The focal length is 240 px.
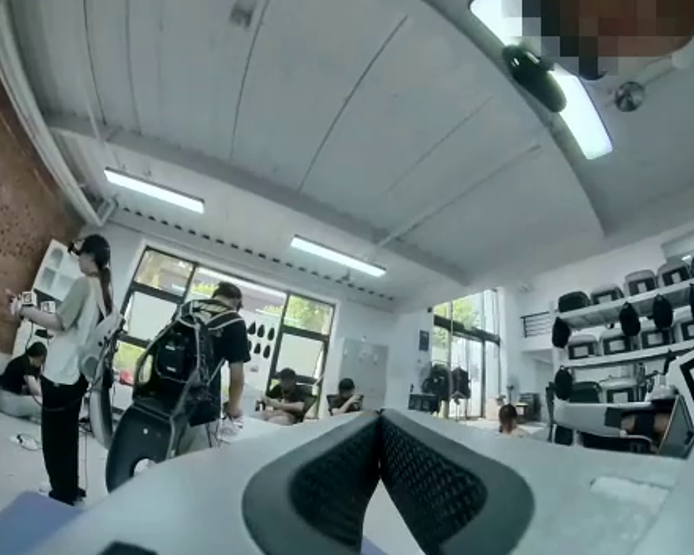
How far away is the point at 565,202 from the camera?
176.5cm

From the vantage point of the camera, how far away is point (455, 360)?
5533 mm

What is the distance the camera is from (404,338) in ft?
16.910

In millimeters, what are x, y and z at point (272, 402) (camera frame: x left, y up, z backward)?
(1039, -1657, -2937)

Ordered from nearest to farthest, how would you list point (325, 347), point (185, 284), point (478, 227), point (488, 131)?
point (488, 131) → point (478, 227) → point (185, 284) → point (325, 347)

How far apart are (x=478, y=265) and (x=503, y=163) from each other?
190.2 centimetres

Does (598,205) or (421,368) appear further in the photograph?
(421,368)

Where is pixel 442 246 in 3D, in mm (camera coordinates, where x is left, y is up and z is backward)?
(-1262, 423, -3000)

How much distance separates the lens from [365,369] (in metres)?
4.005

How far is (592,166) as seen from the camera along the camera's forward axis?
1.319 metres

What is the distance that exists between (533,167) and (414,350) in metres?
4.466

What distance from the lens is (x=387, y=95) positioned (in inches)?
56.75

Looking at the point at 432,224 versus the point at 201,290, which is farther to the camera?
the point at 201,290

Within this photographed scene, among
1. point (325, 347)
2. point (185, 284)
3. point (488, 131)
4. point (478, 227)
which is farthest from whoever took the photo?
point (325, 347)

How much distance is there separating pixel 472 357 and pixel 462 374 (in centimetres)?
90.0

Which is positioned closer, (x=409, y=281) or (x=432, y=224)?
(x=432, y=224)

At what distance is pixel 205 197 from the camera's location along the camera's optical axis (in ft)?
9.439

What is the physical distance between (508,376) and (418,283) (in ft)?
15.768

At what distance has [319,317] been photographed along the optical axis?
472.4 cm

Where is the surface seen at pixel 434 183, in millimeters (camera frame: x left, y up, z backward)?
(-807, 903, -2083)

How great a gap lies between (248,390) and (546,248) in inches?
181.03

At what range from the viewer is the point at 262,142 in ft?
6.593

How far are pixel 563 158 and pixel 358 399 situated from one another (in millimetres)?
3502
